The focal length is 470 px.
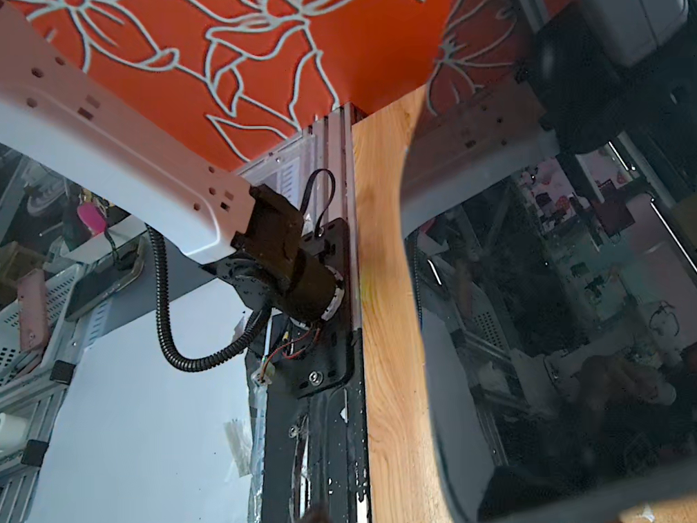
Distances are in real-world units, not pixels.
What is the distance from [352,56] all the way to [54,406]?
63.3 centimetres

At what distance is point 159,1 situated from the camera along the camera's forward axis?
2.052 feet

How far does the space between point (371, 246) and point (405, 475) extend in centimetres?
23.8

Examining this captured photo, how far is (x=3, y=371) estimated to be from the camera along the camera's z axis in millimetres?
1139

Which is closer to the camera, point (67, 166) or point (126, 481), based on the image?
point (67, 166)

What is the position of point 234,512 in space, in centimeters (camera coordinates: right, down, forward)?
(-10.1, 22.4, 48.3)

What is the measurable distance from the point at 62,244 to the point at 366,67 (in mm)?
632

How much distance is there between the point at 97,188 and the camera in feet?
1.229

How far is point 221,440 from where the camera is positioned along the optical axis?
1.776 feet

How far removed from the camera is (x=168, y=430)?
23.73 inches

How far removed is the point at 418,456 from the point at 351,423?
0.273 ft

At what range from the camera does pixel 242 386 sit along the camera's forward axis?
1.835 ft

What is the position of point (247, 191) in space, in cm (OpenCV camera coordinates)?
(-8.0, -5.7, 43.2)

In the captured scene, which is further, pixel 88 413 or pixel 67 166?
pixel 88 413

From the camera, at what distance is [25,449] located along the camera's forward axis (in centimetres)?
74.2

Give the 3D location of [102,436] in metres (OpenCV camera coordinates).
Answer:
(-0.296, 0.208, 0.677)

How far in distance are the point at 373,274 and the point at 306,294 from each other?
0.247 ft

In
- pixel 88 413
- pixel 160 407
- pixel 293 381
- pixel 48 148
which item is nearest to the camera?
pixel 48 148

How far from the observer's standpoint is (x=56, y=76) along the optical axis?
1.124 feet

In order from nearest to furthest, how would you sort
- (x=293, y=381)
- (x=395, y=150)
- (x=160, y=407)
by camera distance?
(x=293, y=381)
(x=395, y=150)
(x=160, y=407)

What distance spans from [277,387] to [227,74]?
0.411 metres

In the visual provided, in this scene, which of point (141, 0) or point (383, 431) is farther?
point (141, 0)

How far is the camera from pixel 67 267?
1015 mm
